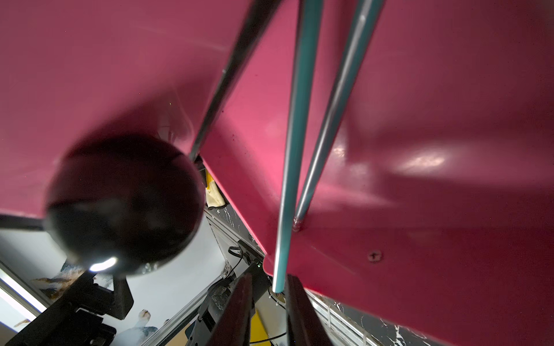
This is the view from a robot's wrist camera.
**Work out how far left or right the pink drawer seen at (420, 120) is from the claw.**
Around 4.9 centimetres to the right.

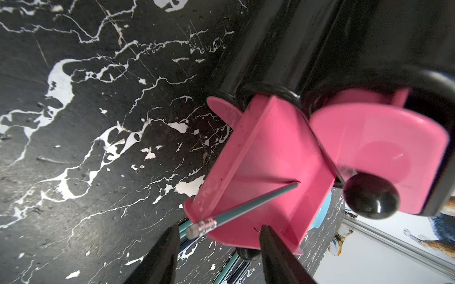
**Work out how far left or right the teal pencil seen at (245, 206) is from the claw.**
Around 1.9 centimetres to the right.

